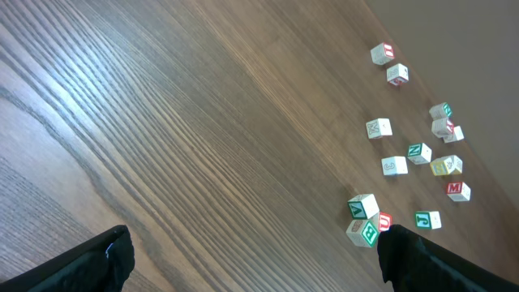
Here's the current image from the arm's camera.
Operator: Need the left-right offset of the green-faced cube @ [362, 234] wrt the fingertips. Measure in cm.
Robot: right 14.8 centimeters
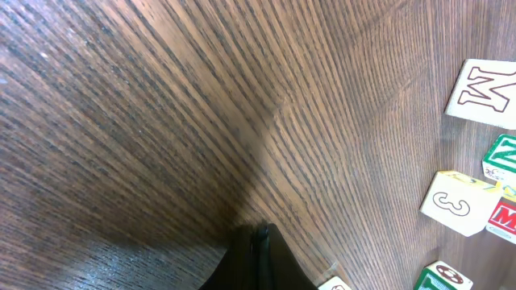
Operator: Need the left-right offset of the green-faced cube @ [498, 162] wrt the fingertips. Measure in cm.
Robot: right 19.2 centimeters
